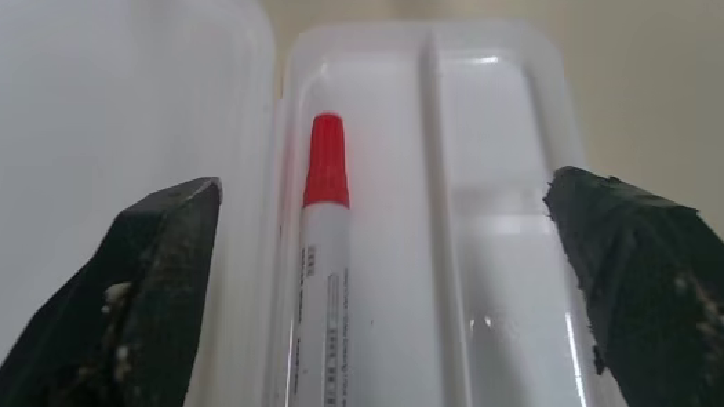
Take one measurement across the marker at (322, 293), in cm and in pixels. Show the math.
Physical size ≈ 1.4 cm
Edge pixels: (298, 293), (347, 294)
Size in the image = √((347 - 298)² + (294 - 293)²) = 49 px
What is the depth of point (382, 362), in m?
0.148
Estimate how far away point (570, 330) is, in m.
0.151
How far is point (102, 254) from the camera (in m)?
0.071
